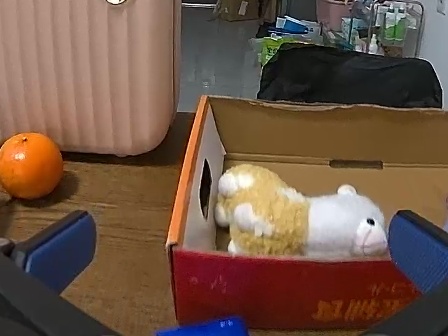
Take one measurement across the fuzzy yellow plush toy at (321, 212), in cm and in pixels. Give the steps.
Actual size ≈ 12.8 cm
Edge pixels: (215, 208), (383, 215)
Apparent size = √((383 - 215)² + (215 - 208)²) = 168 px
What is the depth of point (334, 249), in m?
0.303
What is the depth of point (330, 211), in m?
0.318
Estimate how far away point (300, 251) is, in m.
0.296
